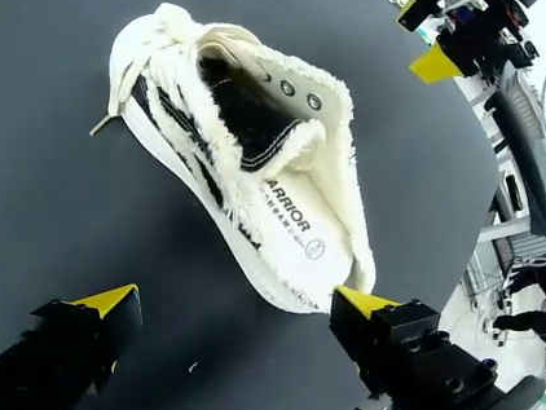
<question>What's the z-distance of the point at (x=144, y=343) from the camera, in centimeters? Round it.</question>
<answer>15 cm.</answer>
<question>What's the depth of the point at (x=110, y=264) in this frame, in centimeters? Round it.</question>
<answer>16 cm.</answer>
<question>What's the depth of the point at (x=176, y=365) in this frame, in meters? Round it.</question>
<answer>0.16 m.</answer>
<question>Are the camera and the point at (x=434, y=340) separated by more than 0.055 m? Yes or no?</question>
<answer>Yes.</answer>
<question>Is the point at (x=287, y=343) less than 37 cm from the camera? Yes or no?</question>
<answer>Yes.</answer>
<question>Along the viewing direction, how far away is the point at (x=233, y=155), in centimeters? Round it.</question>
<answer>10 cm.</answer>
